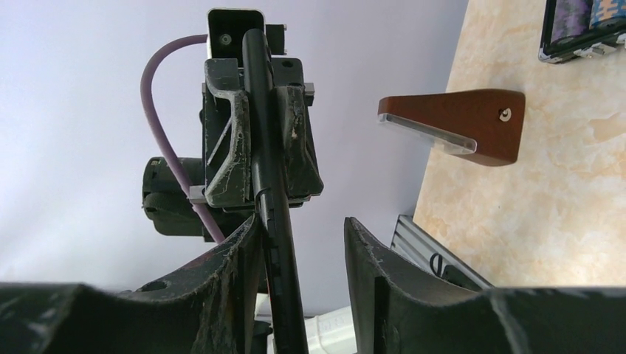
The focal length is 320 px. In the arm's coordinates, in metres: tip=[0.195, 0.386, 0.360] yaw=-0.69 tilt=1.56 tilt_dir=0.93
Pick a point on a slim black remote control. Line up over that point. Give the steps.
Slim black remote control: pixel (277, 251)
Spot straight below the gripper: right of the picture
Gap right in the picture: about 0.018 m, ignoring height (the point only appears left of the landing spot because of the viewpoint)
Gap up in the picture: about -0.025 m
Picture right, in the arm's axes = (cos(yaw), sin(yaw)) = (cos(-0.69), sin(-0.69)) = (0.771, -0.637)
Picture up, in the arm's axes = (-sin(yaw), cos(yaw)) = (0.637, 0.771)
Move = gap right * picture right + gap up * picture up = 0.018 * (0.771, -0.637) + (-0.025) * (0.637, 0.771) = (-0.002, -0.031) m
Target = tip + move = (0.195, 0.386) + (-0.002, -0.031) = (0.193, 0.355) m
Length of the move = sqrt((-0.002)^2 + (-0.031)^2) = 0.031 m
Already lined up (within 0.02 m)? 0.031 >= 0.02, so no
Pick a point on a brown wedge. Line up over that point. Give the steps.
Brown wedge: pixel (458, 125)
Spot straight below the gripper: right of the picture
Gap right in the picture: about -0.112 m
Gap up in the picture: about 0.254 m
Picture right, in the arm's axes = (cos(yaw), sin(yaw)) = (cos(-0.69), sin(-0.69)) = (0.771, -0.637)
Picture up, in the arm's axes = (-sin(yaw), cos(yaw)) = (0.637, 0.771)
Move = gap right * picture right + gap up * picture up = -0.112 * (0.771, -0.637) + 0.254 * (0.637, 0.771) = (0.075, 0.267) m
Target = tip + move = (0.195, 0.386) + (0.075, 0.267) = (0.270, 0.653) m
Length of the move = sqrt(0.075^2 + 0.267^2) = 0.277 m
Already lined up (within 0.02 m)? 0.277 >= 0.02, so no
